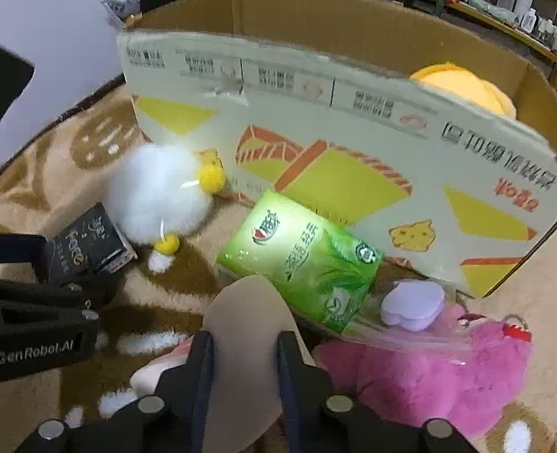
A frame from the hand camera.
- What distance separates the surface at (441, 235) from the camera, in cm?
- Approximately 15.7 centimeters
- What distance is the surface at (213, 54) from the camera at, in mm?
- Approximately 132 millimeters
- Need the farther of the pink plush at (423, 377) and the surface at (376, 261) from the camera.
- The surface at (376, 261)
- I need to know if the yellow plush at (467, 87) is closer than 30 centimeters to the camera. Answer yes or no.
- Yes
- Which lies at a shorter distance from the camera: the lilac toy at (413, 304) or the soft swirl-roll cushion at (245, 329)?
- The soft swirl-roll cushion
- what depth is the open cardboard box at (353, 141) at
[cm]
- Approximately 14.0 centimeters
